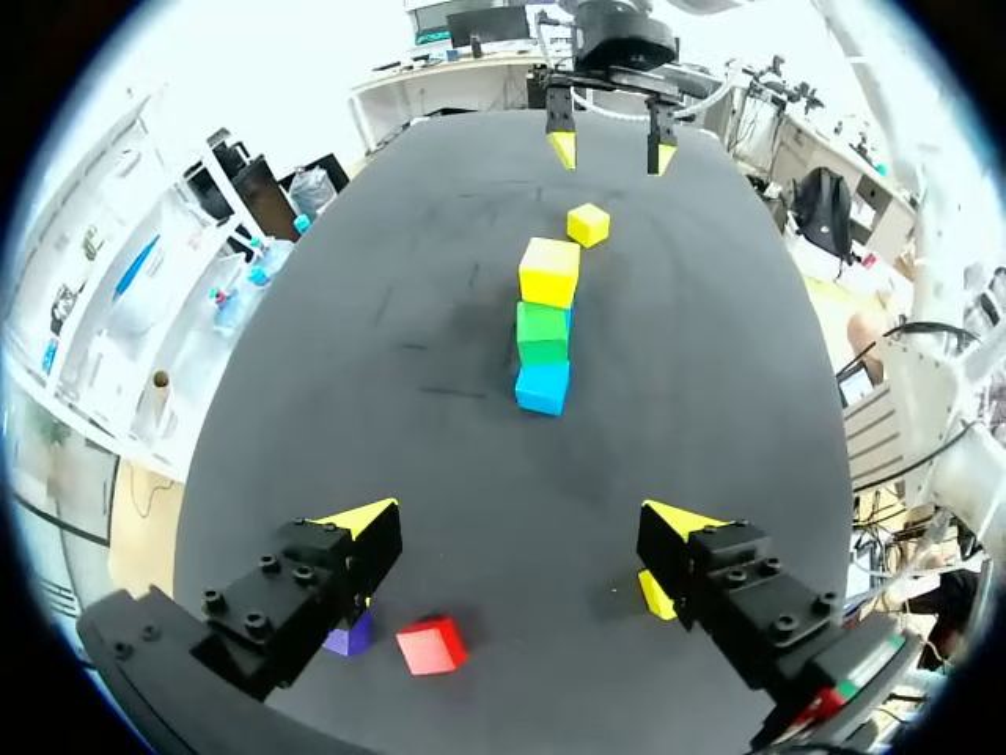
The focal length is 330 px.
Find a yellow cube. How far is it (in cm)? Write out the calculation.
Pixel: (550, 263)
Edges: (519, 268), (578, 276)
Span in pixels = sqrt((578 - 519)^2 + (276 - 268)^2) = 60 px
True span ≈ 3.3 cm
Depth = focal length * true span / span in pixels = 330 * 3.3 / 60 = 18.1 cm
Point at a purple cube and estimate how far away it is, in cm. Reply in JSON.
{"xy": [351, 640], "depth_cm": 14.4}
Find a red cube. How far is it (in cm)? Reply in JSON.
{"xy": [431, 645], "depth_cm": 14.3}
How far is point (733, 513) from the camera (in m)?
0.187
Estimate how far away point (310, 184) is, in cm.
138.9
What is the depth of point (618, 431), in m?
0.224
